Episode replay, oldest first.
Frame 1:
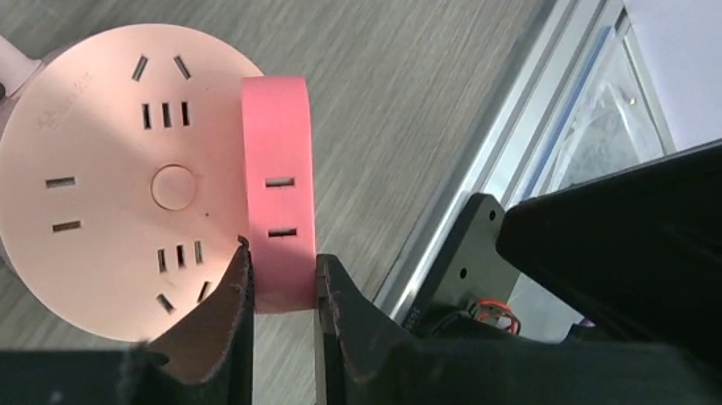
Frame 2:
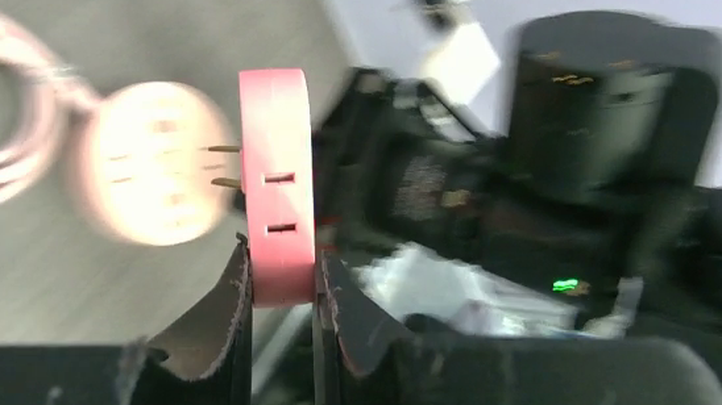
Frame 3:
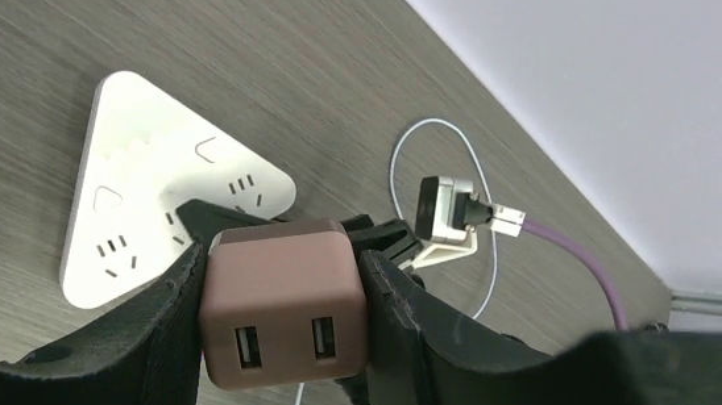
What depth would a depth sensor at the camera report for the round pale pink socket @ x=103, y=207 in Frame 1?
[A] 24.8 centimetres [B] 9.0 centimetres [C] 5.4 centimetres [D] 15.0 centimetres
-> D
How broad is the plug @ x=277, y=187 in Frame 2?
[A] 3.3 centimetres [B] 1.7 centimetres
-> B
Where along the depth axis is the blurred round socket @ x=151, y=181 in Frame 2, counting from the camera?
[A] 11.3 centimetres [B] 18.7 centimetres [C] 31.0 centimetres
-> C
